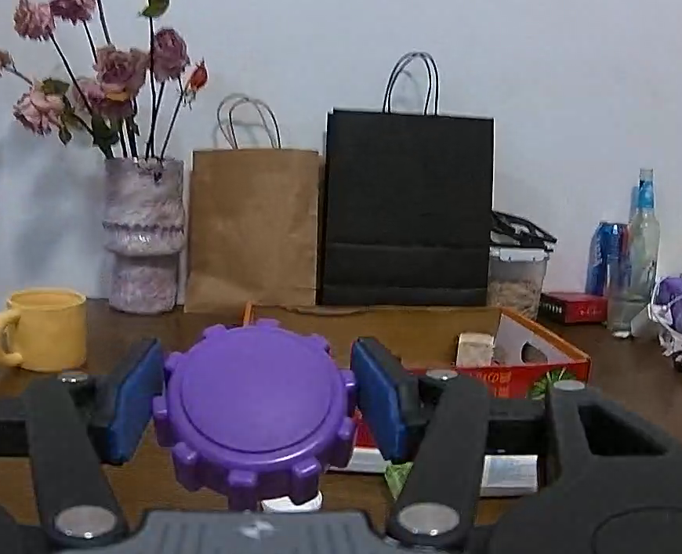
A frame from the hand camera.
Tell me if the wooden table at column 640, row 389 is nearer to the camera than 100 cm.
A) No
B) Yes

B)

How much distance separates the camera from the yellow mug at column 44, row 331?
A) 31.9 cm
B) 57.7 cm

B)

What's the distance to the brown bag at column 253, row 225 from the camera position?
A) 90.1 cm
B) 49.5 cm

A)

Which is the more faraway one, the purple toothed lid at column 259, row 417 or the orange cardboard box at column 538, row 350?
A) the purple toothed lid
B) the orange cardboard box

B)

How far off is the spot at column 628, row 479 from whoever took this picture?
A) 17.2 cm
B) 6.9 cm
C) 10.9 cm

B)

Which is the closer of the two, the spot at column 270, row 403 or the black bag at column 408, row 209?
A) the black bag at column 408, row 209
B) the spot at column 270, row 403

B)

